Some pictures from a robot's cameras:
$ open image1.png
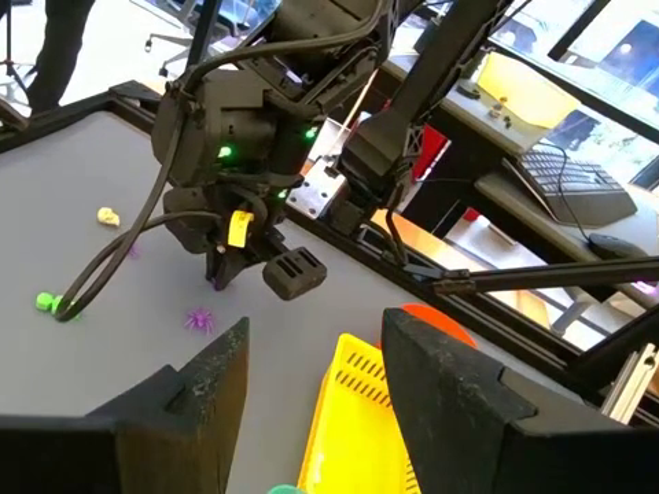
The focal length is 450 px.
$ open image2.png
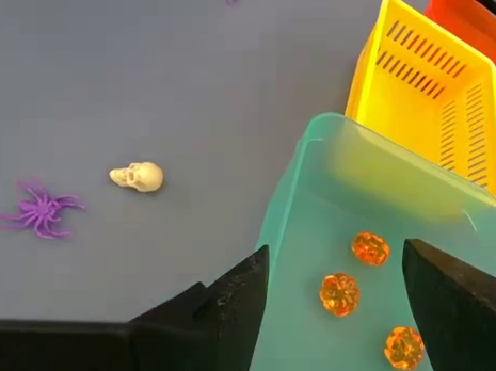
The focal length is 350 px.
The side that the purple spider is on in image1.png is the left.
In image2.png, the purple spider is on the left.
